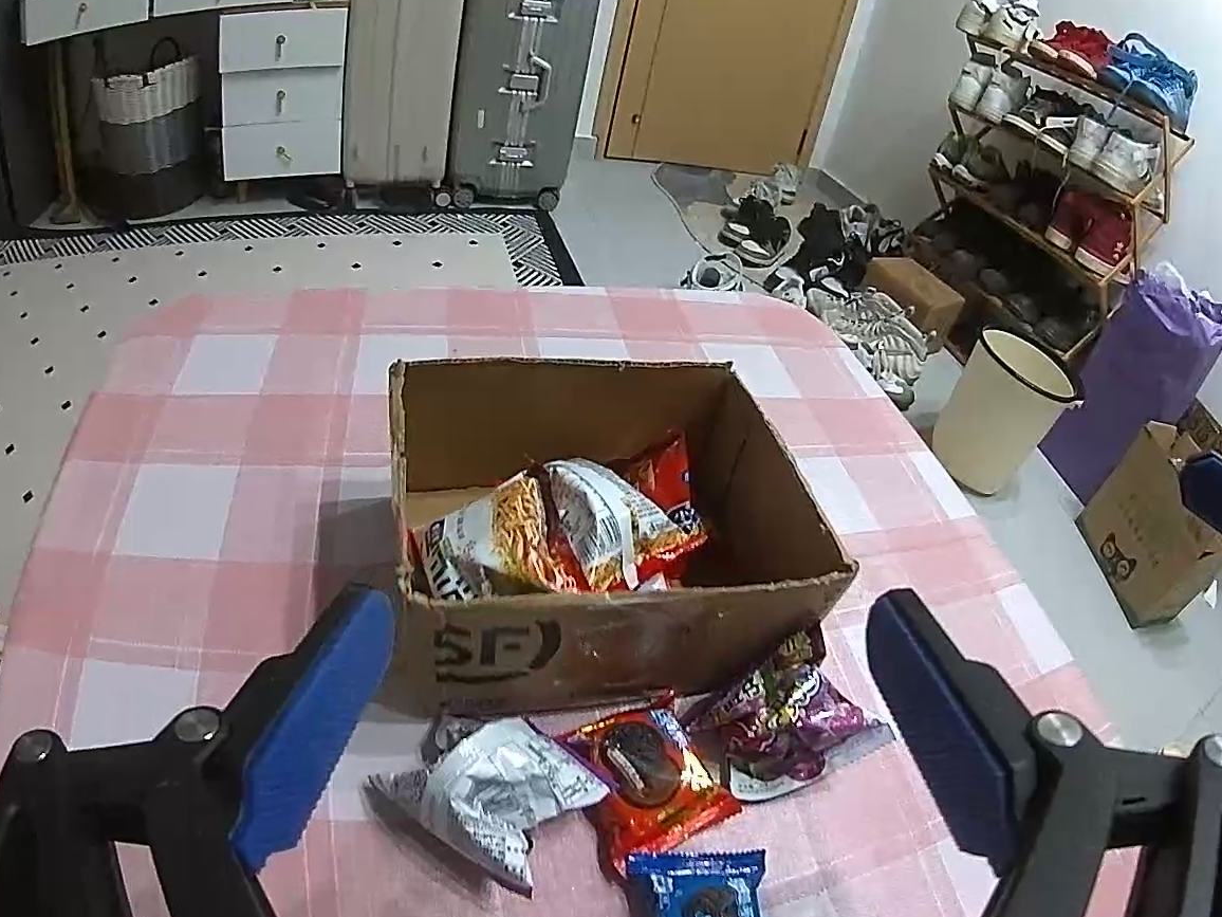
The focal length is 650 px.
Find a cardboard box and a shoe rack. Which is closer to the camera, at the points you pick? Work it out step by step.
Cardboard box: pixel (467, 423), depth ≈ 36.7 cm
Shoe rack: pixel (1149, 208), depth ≈ 118.3 cm
Compare the depths: 36.7 < 118.3
Closer to the camera: cardboard box
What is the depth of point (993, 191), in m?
1.514
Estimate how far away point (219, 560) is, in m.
0.324
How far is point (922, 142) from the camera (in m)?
2.079
